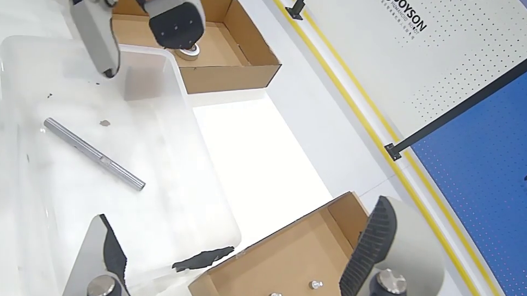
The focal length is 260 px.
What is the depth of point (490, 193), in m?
1.475
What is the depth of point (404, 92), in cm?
171.9
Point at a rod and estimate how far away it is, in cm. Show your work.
Pixel: (94, 152)
Opposite edges: (44, 120), (143, 188)
Size in the image = sqrt((143 - 44)^2 + (188 - 120)^2) = 120 px
Real size ≈ 15.4 cm
Distance = focal length * real size / size in the image = 260 * 15.4 / 120 = 33.4 cm
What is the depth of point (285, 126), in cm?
56.8
